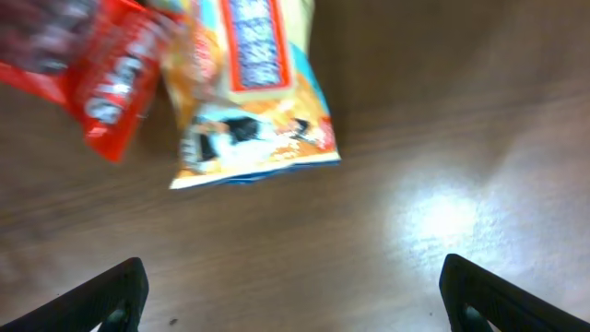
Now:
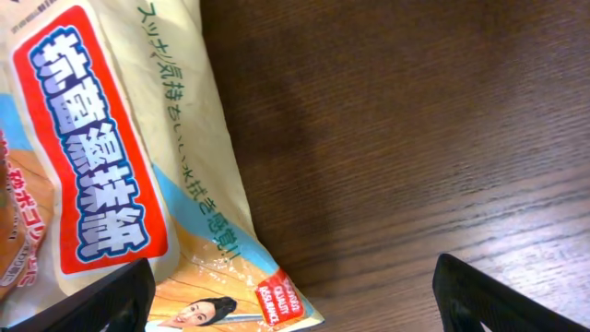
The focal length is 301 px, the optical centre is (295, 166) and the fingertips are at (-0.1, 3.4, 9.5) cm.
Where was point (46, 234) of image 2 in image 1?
[216, 74]
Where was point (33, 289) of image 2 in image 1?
[212, 99]
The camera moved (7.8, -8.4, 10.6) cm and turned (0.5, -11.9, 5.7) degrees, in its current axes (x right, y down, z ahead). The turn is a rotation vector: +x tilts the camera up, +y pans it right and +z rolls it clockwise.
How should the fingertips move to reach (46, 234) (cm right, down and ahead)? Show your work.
Same point in image 1: (216, 74)
Lens distortion: small
With the camera's turn undone = (216, 74) rotated by (-0.5, 11.9, -5.7) degrees = (272, 85)
Disparity in x = 272 - 46 = 226 px
Pixels from centre = 272 - 295 = -23 px
Depth = (focal length · move right - pixels from centre · move ahead) / disparity = (301 · 7.8 - (-23) · 10.6) / 226 = (2347.8 - (-243.8)) / 226 = 2591.6 / 226 = 11.5 cm
Right of the camera ≈ -9.7 cm
Down from the camera ≈ 2.6 cm
From the fingertips = (right, down, depth) - fingertips = (-9.7, 2.6, 11.5) - (-0.1, 3.4, 9.5) = (-9.6, -0.8, 2.0) cm
Between the fingers? no
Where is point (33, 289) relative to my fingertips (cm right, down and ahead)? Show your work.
Same point in image 1: (212, 99)
Lens distortion: small
With the camera's turn undone = (212, 99) rotated by (-0.5, 11.9, -5.7) degrees = (271, 109)
Disparity in x = 271 - 33 = 238 px
Pixels from centre = 271 - 295 = -24 px
Depth = (focal length · move right - pixels from centre · move ahead) / disparity = (301 · 7.8 - (-24) · 10.6) / 238 = (2347.8 - (-254.4)) / 238 = 2602.2 / 238 = 10.9 cm
Right of the camera = (x - centre x) · depth / focal length = (33 - 295) · 10.9 / 301 = -9.5 cm
Down from the camera = (y - centre y) · depth / focal length = (289 - 166) · 10.9 / 301 = 4.5 cm
From the fingertips = (right, down, depth) - fingertips = (-9.5, 4.5, 10.9) - (-0.1, 3.4, 9.5) = (-9.4, 1.1, 1.4) cm
Between the fingers? no
